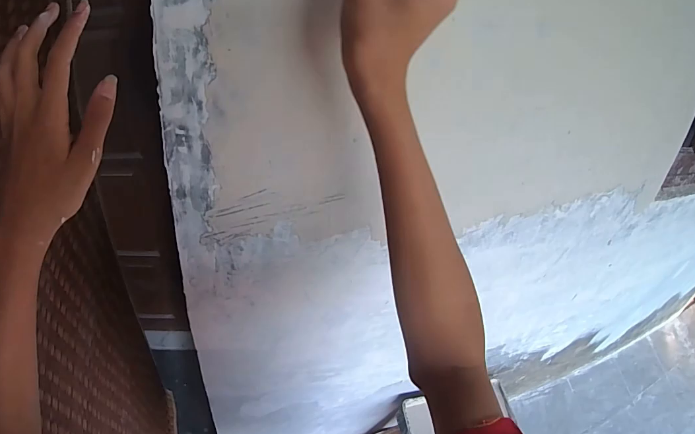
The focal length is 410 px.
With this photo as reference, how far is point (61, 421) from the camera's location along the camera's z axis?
0.37 meters

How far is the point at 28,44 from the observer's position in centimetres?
19.1

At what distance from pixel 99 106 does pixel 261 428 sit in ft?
3.57

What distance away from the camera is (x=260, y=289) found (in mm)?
552

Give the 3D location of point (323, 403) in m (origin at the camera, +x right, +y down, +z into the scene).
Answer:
(-0.041, 0.486, 0.974)

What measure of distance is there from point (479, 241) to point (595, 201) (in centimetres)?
25.5

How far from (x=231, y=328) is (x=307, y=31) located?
473mm

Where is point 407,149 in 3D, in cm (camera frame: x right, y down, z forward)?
(4.1, -4.4, 26.6)

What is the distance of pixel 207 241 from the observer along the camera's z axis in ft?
1.51

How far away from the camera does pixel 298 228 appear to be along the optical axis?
1.571ft

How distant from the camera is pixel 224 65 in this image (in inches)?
12.40

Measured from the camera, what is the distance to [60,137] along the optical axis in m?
0.21

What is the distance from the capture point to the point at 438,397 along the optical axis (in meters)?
0.30

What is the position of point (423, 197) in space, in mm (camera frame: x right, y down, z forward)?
(53, -13, 280)

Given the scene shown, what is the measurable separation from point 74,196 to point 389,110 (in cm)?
22.2

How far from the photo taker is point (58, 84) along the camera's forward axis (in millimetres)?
202
